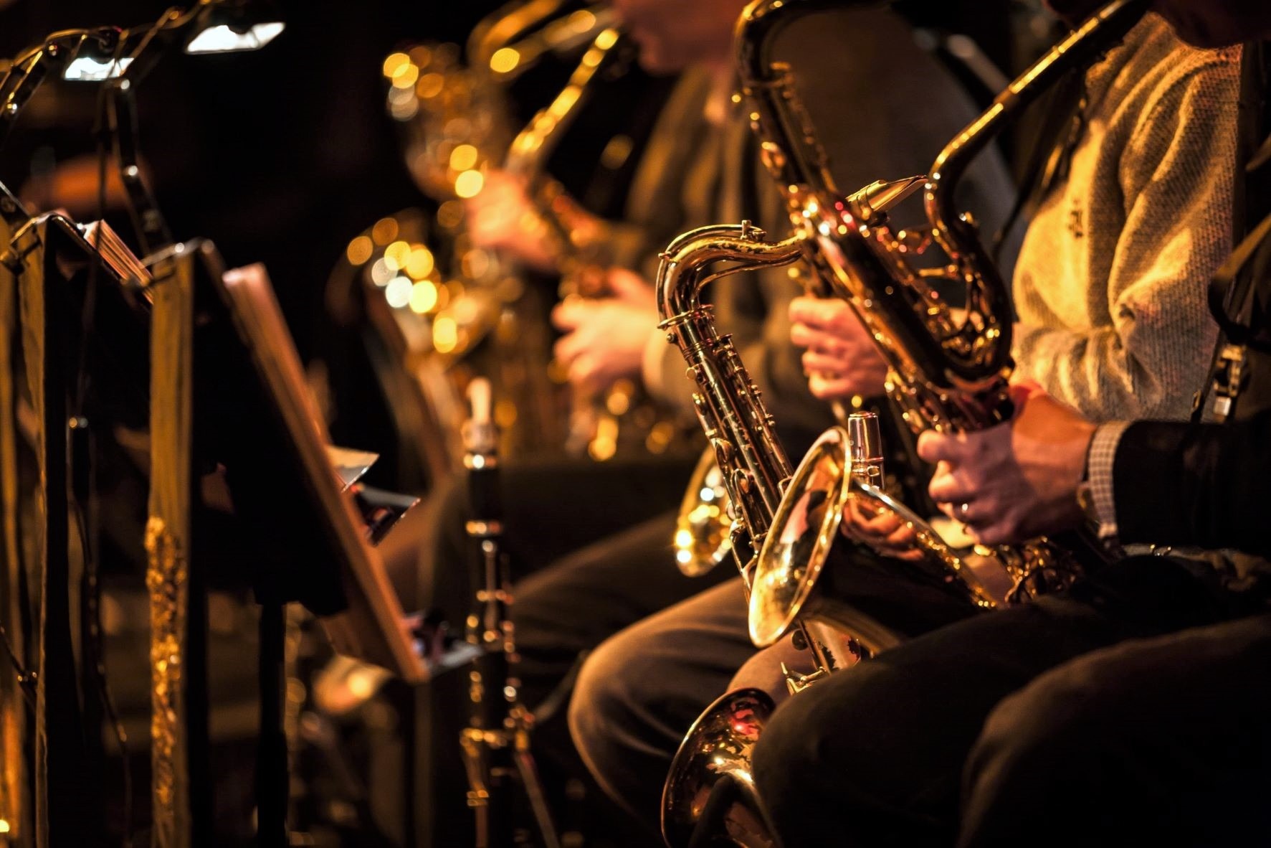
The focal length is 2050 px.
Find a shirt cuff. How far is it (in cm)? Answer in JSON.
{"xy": [1103, 474], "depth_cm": 159.7}
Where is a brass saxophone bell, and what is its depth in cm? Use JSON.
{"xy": [846, 530], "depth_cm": 163.5}
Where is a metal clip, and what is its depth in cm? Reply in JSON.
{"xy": [1228, 380], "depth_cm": 161.2}
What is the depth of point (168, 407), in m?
1.627
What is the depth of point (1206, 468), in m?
1.553
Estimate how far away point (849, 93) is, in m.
2.264
